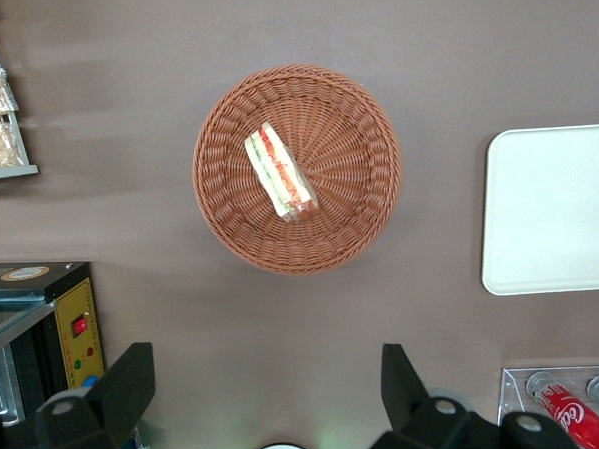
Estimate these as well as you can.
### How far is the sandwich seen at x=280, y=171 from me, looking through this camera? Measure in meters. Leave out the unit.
0.505

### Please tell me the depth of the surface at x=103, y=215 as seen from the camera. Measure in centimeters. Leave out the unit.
61.7

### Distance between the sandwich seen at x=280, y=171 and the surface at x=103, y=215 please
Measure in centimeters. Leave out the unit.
31.4

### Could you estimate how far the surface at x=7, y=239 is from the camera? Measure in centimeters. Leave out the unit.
62.6

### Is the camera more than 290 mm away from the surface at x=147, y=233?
Yes

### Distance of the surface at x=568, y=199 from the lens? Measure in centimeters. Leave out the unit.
60.6

